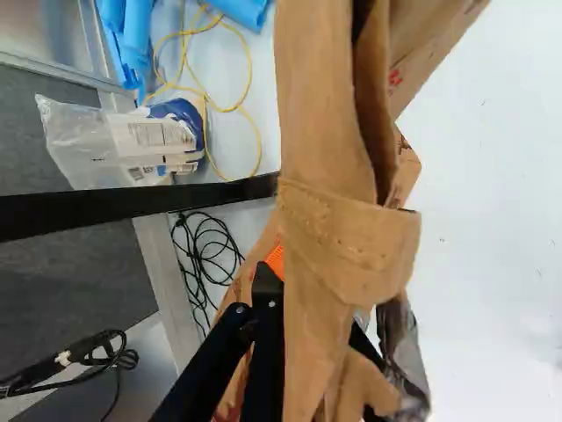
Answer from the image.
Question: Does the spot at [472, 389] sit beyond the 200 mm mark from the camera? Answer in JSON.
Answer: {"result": true}

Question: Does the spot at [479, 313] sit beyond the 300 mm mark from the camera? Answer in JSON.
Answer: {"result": true}

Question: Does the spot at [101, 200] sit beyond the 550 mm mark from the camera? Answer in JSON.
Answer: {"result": false}

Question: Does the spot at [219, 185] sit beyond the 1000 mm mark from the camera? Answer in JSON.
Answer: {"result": false}

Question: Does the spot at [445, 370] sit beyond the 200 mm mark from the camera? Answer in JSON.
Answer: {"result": true}

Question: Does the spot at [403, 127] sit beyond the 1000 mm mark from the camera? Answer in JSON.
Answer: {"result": false}

